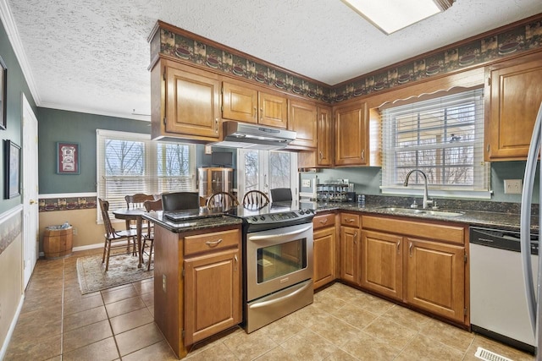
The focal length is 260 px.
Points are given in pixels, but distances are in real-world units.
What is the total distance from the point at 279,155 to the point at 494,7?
353cm

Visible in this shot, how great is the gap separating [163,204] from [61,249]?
2.93 meters

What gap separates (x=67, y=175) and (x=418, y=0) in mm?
5398

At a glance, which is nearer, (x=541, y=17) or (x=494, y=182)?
(x=541, y=17)

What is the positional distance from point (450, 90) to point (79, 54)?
3.79 m

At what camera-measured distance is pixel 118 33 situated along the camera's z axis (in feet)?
7.43

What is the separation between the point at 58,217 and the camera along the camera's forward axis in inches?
173

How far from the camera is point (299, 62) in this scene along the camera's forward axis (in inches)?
115

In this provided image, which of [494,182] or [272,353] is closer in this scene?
[272,353]

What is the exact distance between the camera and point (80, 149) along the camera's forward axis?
4.58 m

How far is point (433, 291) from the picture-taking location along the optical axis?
226 cm

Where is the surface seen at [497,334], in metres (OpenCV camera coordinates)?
(1.69, 1.15, 1.94)

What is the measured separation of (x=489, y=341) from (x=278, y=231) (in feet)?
5.91

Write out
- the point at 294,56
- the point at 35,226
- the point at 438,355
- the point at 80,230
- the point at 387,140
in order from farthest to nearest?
the point at 80,230 → the point at 35,226 → the point at 387,140 → the point at 294,56 → the point at 438,355

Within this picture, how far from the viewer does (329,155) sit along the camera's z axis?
357 centimetres

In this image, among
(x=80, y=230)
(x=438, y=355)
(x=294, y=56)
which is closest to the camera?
(x=438, y=355)

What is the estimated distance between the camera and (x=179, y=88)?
2.32 meters

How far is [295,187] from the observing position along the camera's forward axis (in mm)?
4223

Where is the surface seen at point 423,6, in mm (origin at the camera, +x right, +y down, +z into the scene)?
(1088, -1249, 1858)

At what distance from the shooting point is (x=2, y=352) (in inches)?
72.1

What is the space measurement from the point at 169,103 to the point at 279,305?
6.65ft

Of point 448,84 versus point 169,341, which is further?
point 448,84

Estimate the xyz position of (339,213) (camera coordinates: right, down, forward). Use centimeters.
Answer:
(79, 38, 300)
